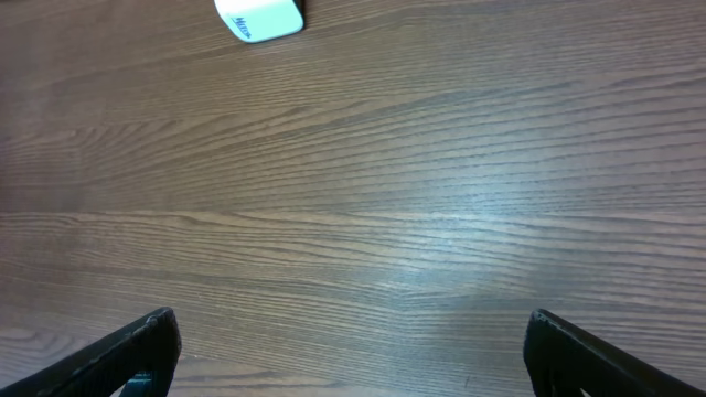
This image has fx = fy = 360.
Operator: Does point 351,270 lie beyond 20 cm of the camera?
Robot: yes
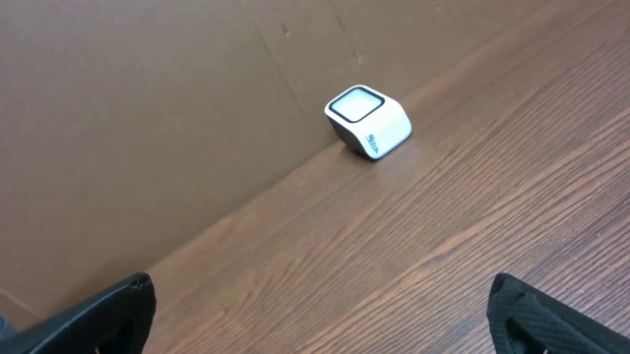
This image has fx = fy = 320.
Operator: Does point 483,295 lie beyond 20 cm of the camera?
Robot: no
